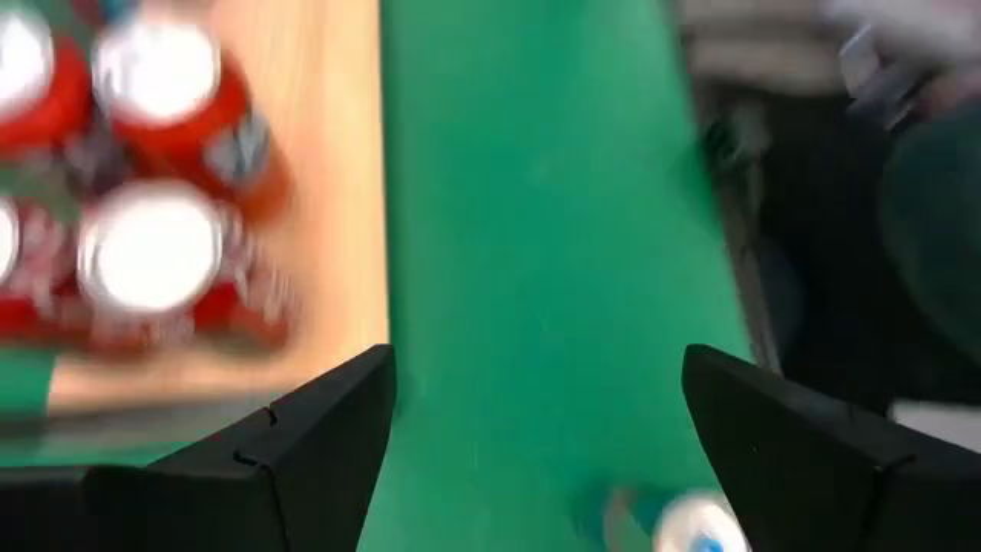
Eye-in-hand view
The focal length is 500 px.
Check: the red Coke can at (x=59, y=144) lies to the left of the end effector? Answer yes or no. yes
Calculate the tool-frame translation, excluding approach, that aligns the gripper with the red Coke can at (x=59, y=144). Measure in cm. left by 20.8 cm and up by 3.7 cm
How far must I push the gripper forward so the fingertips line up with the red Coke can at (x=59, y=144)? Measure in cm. 13.2 cm
